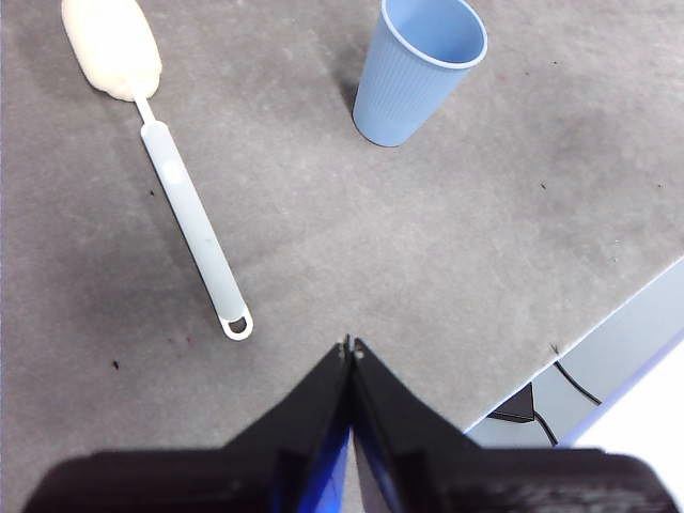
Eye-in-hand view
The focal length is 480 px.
Input: Camera distance of the cup brush seen at 176,192? Give it in mm. Format: JSON
Output: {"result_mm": 333}
Input: 200 mm: is the surface at 258,436 farther than that from the camera? Format: JSON
Output: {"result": false}
Input: How far off is the surface at 316,399 from whoever took this picture? Give it in mm. Format: JSON
Output: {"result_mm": 96}
Input: How much distance separates the camera from the surface at 127,97? Give it in mm. Format: JSON
Output: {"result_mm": 365}
Input: Is the surface at 463,88 more distant from the camera than 1000 mm? Format: JSON
Output: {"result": false}
Input: how much further back is the surface at 591,422 compared to the surface at 109,273
Give it in mm. Format: JSON
Output: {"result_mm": 61}
Input: How far would I have to move to get from the surface at 463,88 to the surface at 519,364 in a straight line? Give it in mm. Format: JSON
Output: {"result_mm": 283}
